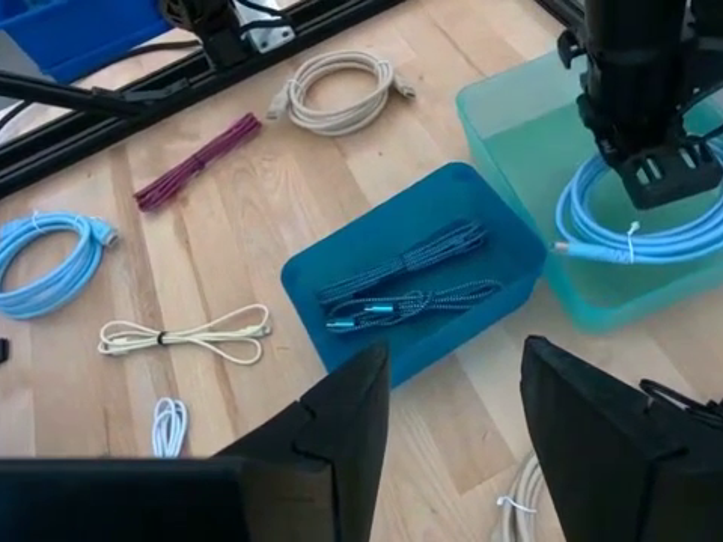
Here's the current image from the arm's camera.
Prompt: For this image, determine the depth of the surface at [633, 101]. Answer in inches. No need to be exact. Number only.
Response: 12

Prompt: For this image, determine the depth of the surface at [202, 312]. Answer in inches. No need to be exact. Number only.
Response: 19

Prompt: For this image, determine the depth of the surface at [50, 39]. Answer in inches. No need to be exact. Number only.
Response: 77

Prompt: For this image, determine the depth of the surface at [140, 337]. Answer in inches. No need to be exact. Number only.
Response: 19

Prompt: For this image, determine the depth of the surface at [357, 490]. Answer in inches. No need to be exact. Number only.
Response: 3

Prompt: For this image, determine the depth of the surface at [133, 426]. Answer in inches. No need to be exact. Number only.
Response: 18

